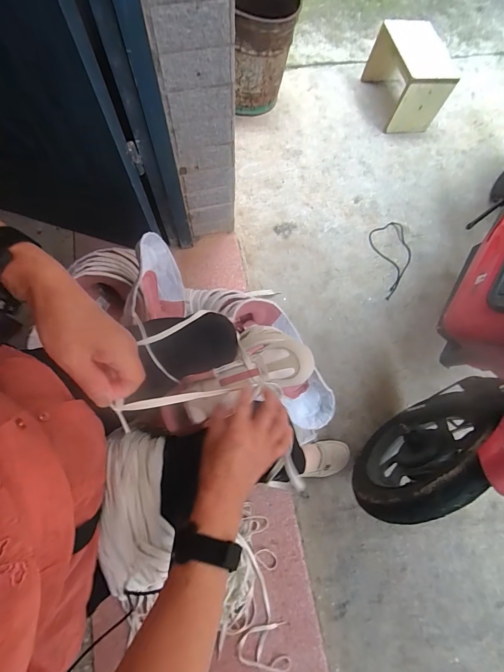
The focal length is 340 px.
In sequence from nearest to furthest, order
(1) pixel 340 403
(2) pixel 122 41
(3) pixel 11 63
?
(2) pixel 122 41, (3) pixel 11 63, (1) pixel 340 403

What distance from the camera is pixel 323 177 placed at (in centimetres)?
122.4

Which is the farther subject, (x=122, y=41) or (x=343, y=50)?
(x=343, y=50)

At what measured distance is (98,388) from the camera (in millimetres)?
280

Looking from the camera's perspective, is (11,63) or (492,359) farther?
(492,359)

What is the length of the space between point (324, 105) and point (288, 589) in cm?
165.1

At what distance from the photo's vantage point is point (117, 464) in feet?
1.372

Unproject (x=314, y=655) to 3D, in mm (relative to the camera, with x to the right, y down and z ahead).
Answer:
(141, 717, 753)

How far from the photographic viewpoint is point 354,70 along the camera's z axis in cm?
149.3

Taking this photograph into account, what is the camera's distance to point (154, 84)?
0.591 metres

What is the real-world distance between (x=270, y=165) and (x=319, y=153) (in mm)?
207

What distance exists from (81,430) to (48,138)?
646mm

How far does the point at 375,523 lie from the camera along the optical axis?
0.879 meters

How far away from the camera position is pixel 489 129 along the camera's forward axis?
1628 mm

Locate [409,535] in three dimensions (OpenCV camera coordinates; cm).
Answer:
(41.4, 52.7, 88.7)

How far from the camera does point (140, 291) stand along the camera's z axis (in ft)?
2.016

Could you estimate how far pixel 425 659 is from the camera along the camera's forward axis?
829 millimetres

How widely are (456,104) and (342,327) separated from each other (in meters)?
1.451

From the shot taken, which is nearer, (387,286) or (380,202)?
(387,286)

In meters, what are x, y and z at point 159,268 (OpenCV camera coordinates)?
(-0.180, -0.130, 0.653)

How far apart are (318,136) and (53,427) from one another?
52.51 inches

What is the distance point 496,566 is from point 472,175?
1457 mm

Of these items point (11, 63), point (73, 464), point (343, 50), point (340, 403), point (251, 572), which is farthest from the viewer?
point (343, 50)
